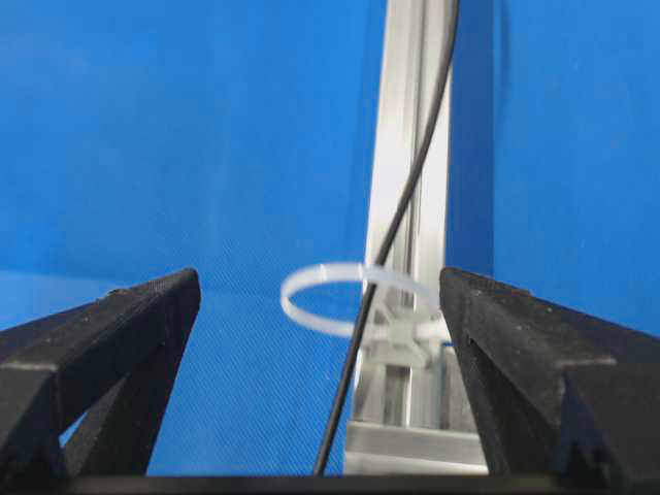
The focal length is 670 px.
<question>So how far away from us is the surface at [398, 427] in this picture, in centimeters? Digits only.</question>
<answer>22.2</answer>
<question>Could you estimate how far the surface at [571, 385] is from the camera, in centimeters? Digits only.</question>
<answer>8.3</answer>
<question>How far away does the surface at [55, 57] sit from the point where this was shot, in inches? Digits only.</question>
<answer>13.1</answer>
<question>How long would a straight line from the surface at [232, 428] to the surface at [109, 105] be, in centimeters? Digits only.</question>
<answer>16.7</answer>
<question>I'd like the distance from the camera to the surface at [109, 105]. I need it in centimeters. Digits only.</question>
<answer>32.0</answer>
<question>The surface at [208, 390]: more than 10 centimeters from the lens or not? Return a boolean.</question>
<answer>true</answer>
